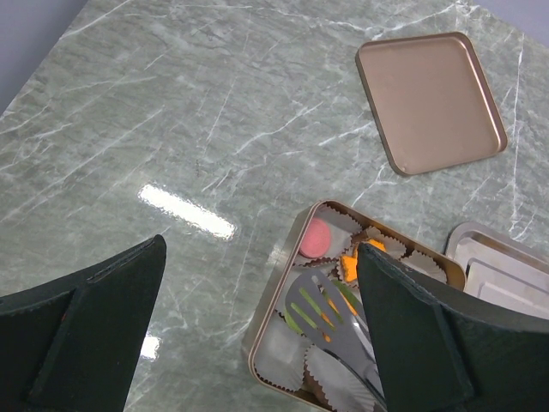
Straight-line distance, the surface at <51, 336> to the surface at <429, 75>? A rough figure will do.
51 centimetres.

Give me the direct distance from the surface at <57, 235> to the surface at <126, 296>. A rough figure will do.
27 centimetres.

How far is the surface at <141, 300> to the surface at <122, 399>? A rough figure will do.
3 centimetres.

